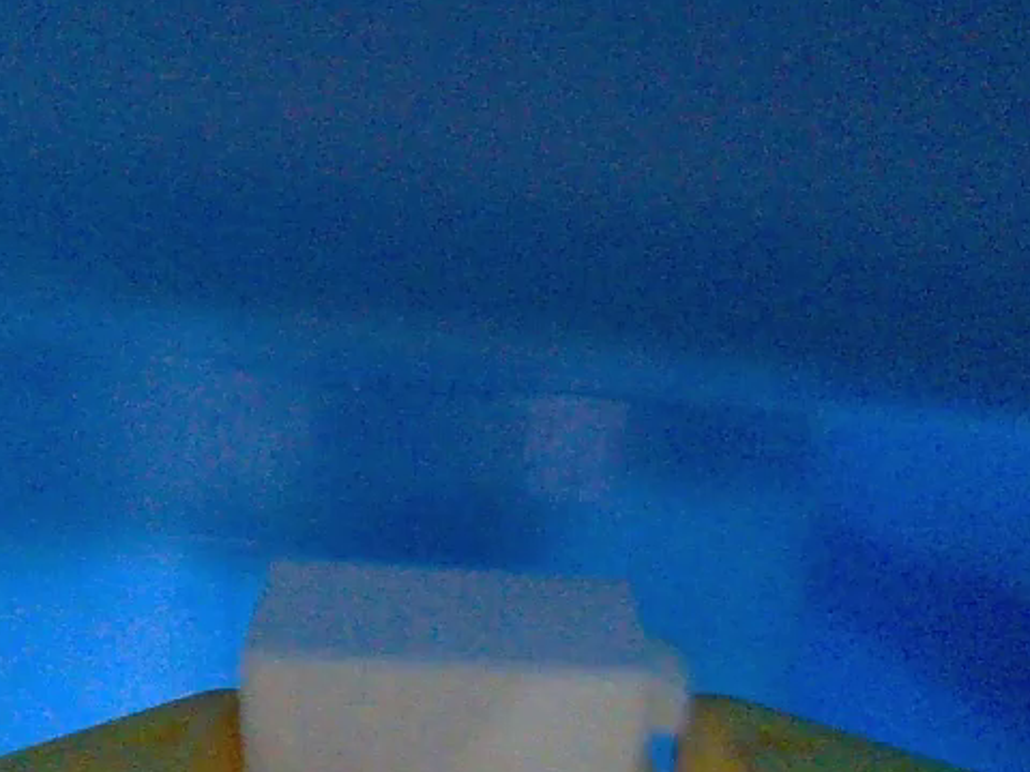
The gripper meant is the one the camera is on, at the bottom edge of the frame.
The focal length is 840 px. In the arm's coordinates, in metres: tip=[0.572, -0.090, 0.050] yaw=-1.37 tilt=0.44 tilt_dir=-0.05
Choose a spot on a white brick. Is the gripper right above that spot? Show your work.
White brick: at (445, 745)
Where the gripper would land: (466, 738)
Error right in the picture ≈ -0.004 m
Error up in the picture ≈ 0.007 m
Picture right, in the arm's axes = (cos(yaw), sin(yaw)) = (cos(-1.37), sin(-1.37)) = (0.199, -0.980)
Picture up, in the arm's axes = (-sin(yaw), cos(yaw)) = (0.980, 0.199)
Move = error right × picture right + error up × picture up = -0.004 × (0.199, -0.980) + 0.007 × (0.980, 0.199) = (0.006, 0.005) m
Goal = tip + move = (0.572, -0.090) + (0.006, 0.005) = (0.578, -0.085) m
Distance to move = √(0.006² + 0.005²) = 0.008 m
Lined up (within 0.02 m)? 0.008 < 0.02, so yes
